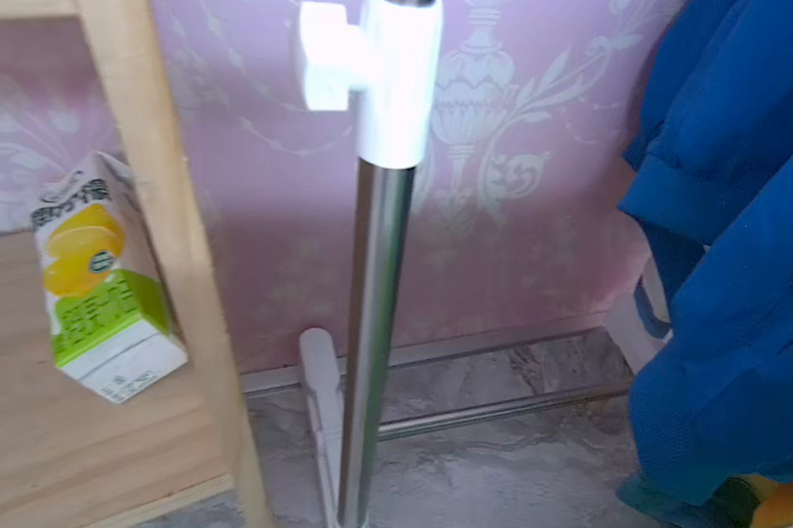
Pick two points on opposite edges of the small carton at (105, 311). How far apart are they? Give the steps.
Actual size ≈ 12.4 cm
Opposite edges: (64, 182), (133, 395)
Apparent size = √((133 - 64)² + (395 - 182)²) = 224 px
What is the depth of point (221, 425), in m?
0.239
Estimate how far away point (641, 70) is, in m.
0.481
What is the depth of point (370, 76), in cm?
17.8
